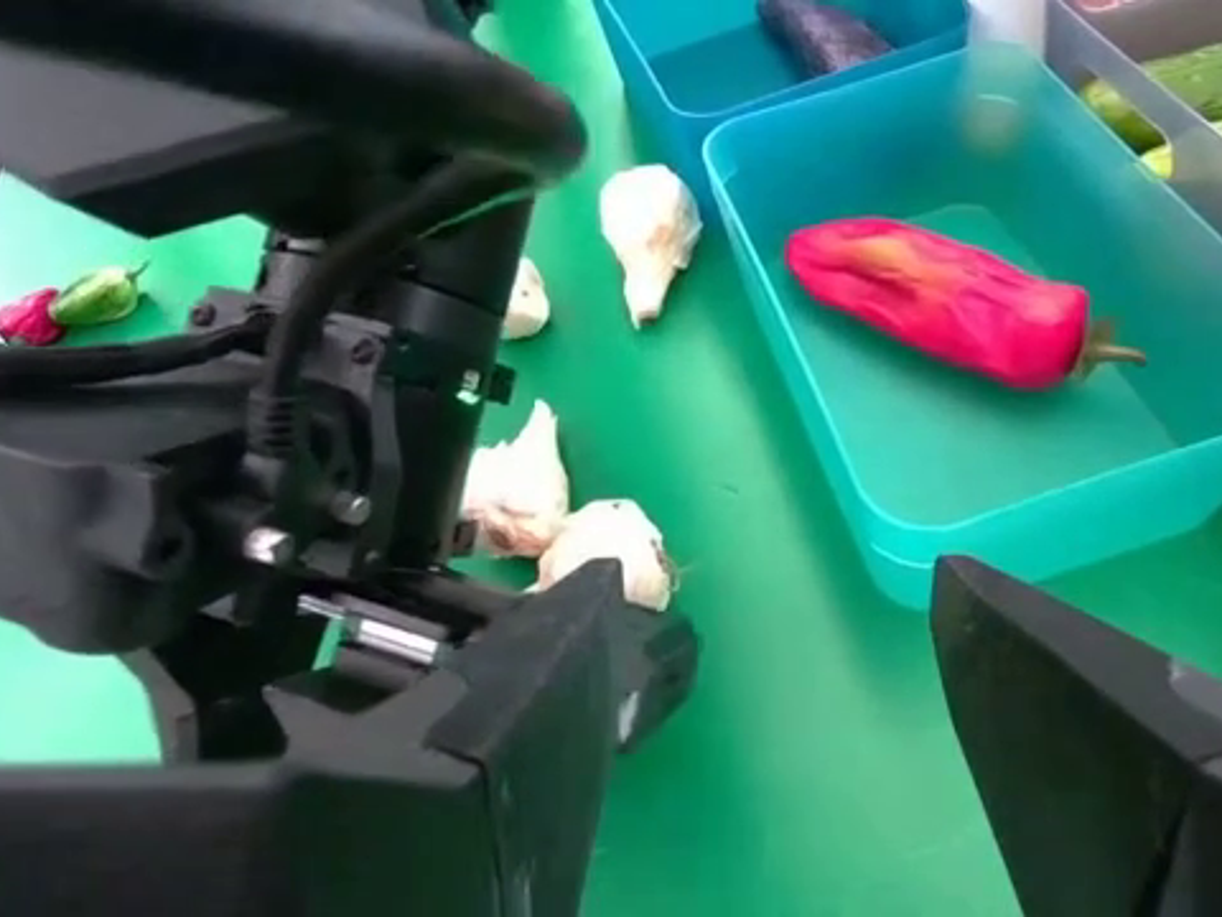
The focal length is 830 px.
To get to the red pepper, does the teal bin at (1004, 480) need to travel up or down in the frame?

up

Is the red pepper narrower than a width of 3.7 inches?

yep

